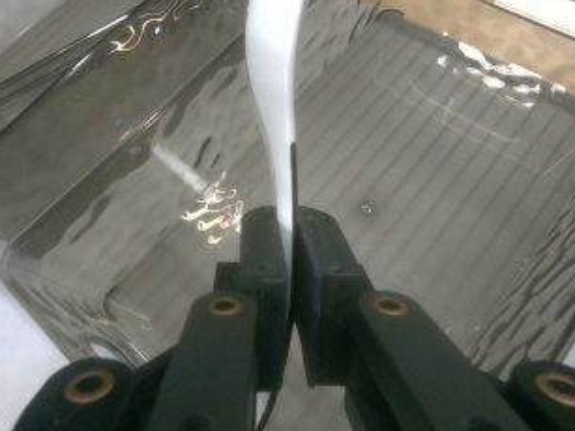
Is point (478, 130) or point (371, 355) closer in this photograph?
point (371, 355)

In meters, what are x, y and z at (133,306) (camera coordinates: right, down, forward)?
(-0.078, 0.046, 0.200)

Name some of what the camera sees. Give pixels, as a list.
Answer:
- spoon (276, 79)

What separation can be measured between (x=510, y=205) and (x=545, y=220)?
0.66 inches

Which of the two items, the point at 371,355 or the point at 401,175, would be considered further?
the point at 401,175

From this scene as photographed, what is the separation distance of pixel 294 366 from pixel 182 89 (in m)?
0.131

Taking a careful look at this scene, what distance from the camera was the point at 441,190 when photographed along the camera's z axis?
0.725 feet

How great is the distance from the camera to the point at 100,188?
152 mm

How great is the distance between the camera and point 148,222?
195 mm

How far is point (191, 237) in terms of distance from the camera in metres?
0.214

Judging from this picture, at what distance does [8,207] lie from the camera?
17.3 centimetres

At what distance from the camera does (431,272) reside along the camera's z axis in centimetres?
20.4

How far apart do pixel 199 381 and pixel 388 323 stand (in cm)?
3.0

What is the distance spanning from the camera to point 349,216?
0.216 metres

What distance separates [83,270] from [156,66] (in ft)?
0.354

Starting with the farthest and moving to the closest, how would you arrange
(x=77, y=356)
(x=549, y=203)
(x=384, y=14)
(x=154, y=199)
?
1. (x=384, y=14)
2. (x=549, y=203)
3. (x=154, y=199)
4. (x=77, y=356)

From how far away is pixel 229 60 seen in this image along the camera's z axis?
0.561ft

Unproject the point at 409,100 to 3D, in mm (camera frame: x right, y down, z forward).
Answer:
(70, -67, 244)
